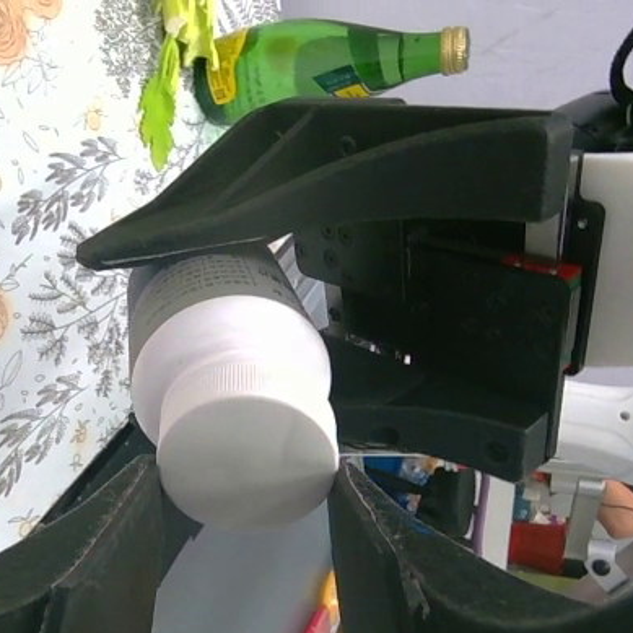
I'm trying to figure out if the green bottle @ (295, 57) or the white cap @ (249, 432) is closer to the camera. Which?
the white cap
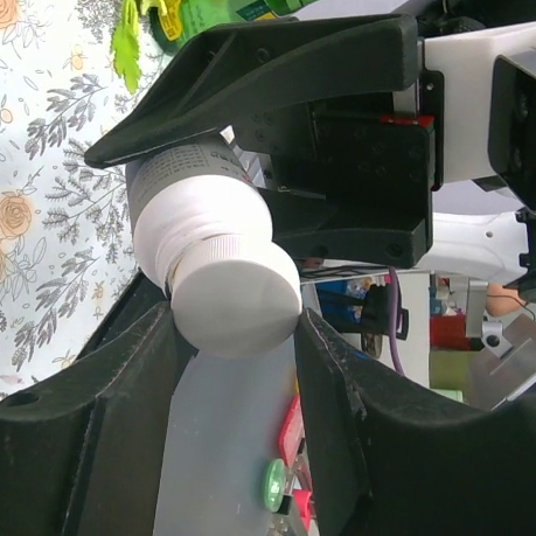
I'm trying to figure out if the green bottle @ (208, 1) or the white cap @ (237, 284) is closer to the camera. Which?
the white cap
